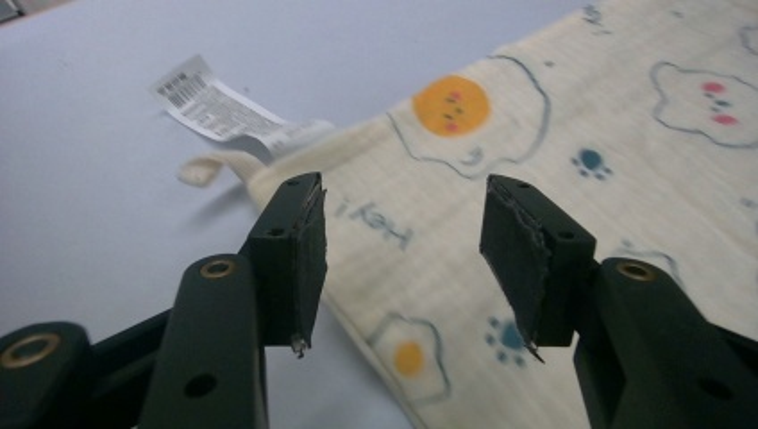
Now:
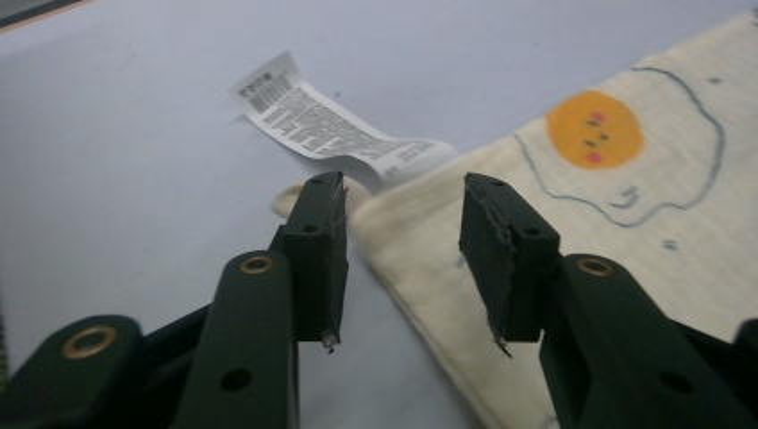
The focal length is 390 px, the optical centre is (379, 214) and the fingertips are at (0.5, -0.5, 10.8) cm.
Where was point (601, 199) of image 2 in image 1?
[453, 158]
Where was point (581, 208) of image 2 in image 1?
[437, 166]
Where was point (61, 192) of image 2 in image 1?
out of view
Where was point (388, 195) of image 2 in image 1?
[278, 165]
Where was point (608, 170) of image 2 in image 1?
[460, 136]
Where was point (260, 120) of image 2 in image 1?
[178, 114]
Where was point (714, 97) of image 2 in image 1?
[547, 76]
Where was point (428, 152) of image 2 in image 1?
[311, 129]
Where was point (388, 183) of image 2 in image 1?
[275, 155]
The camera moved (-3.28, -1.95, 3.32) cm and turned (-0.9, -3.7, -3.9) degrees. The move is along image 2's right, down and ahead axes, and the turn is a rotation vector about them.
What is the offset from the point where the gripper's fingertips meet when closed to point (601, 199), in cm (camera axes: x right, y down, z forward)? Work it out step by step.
Match in image 1: (453, 158)
Lens distortion: small
Corrected for the turn = (453, 158) rotated by (0.9, 3.7, 3.9) degrees = (484, 157)
Parallax in x = 484 − 601 = -117 px
Pixels from centre = 484 − 379 = 105 px
Depth = (focal length × move right − pixels from centre × move ahead) / parallax = (390 × (-3.28) − 105 × 3.32) / (-117) = (-1279.2 − 348.6) / (-117) = -1627.8 / (-117) = 13.9 cm
Right of the camera = (x − centre x) × depth / focal length = (601 − 379) × 13.9 / 390 = 7.9 cm
Down from the camera = (y − centre y) × depth / focal length = (199 − 214) × 13.9 / 390 = -0.5 cm
From the fingertips = (right, down, depth) − fingertips = (7.9, -0.5, 13.9) − (0.5, -0.5, 10.8) = (7.4, 0.0, 3.1) cm
Would the fingertips close on that exact spot? no
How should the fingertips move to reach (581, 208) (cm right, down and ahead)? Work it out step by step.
Match in image 1: (437, 166)
Lens distortion: small
Corrected for the turn = (437, 166) rotated by (0.9, 3.7, 3.9) degrees = (467, 164)
Parallax in x = 467 − 581 = -114 px
Pixels from centre = 467 − 379 = 88 px
Depth = (focal length × move right − pixels from centre × move ahead) / parallax = (390 × (-3.28) − 88 × 3.32) / (-114) = (-1279.2 − 292.16) / (-114) = -1571.36 / (-114) = 13.8 cm
Right of the camera = (x − centre x) × depth / focal length = (581 − 379) × 13.8 / 390 = 7.1 cm
Down from the camera = (y − centre y) × depth / focal length = (208 − 214) × 13.8 / 390 = -0.2 cm
From the fingertips = (right, down, depth) − fingertips = (7.1, -0.2, 13.8) − (0.5, -0.5, 10.8) = (6.6, 0.3, 3.0) cm
Would the fingertips close on that exact spot? no
